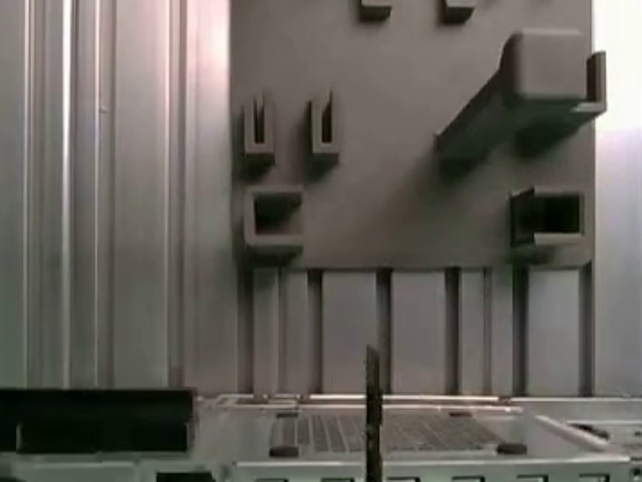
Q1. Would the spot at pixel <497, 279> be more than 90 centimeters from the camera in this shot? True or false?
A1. False

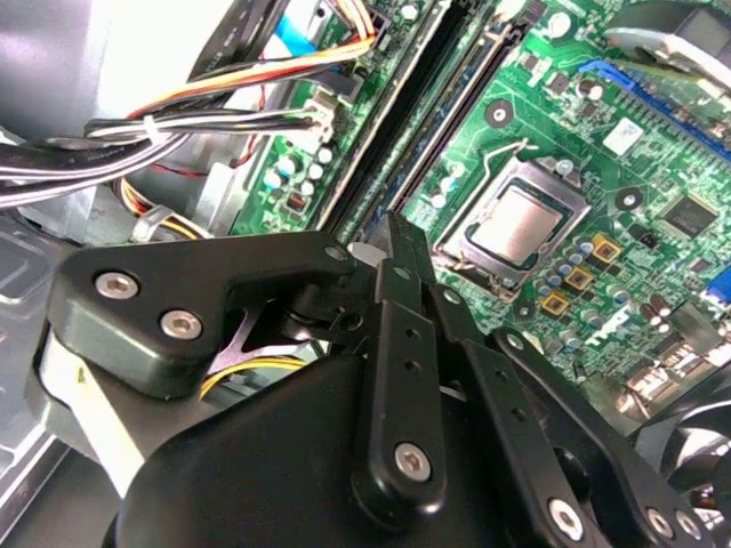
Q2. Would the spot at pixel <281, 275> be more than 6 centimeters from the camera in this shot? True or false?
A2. True

